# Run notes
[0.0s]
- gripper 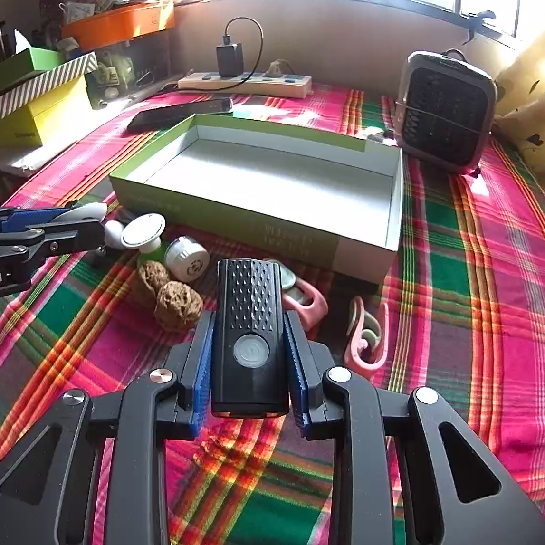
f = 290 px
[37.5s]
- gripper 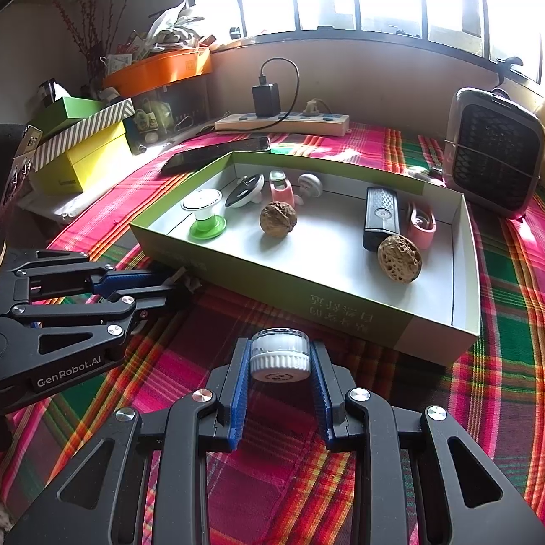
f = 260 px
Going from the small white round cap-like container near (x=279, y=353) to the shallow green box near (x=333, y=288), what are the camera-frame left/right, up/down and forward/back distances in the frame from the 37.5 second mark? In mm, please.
right by 25 / up by 26 / forward by 15

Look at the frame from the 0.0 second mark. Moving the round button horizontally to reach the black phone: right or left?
left

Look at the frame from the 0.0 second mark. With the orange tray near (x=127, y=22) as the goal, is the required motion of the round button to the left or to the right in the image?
left

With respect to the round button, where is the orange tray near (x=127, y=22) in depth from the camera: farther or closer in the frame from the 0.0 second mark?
farther

